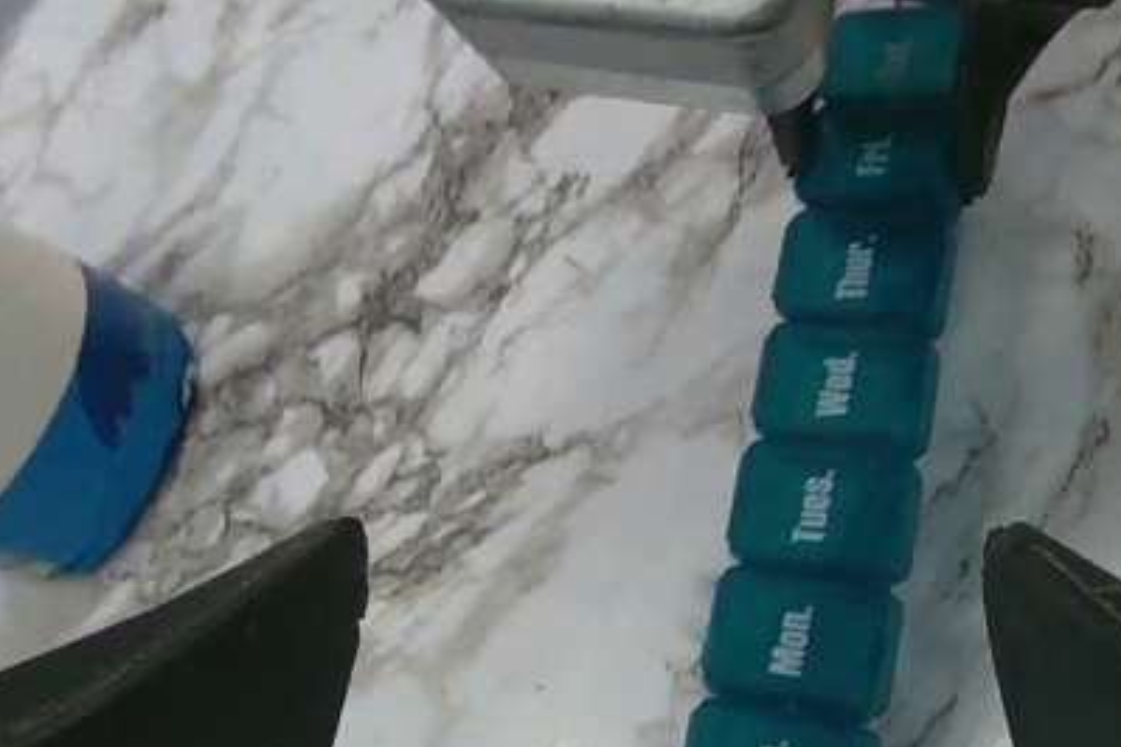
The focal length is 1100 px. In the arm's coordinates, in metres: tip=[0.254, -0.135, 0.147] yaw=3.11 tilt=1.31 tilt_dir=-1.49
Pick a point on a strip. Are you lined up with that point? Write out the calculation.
Strip: pixel (847, 374)
Where the gripper would land if it went straight down: (855, 665)
Error right in the picture ~ 0.002 m
Error up in the picture ~ 0.064 m
Picture right, in the arm's axes = (cos(yaw), sin(yaw)) = (cos(3.11), sin(3.11)) = (-1.000, 0.032)
Picture up, in the arm's axes = (-sin(yaw), cos(yaw)) = (-0.032, -1.000)
Move = error right * picture right + error up * picture up = 0.002 * (-1.000, 0.032) + 0.064 * (-0.032, -1.000) = (-0.004, -0.064) m
Goal = tip + move = (0.254, -0.135) + (-0.004, -0.064) = (0.250, -0.199) m
Distance to move = sqrt((-0.004)**2 + (-0.064)**2) = 0.064 m
Lined up (within 0.02 m)? 0.064 >= 0.02, so no
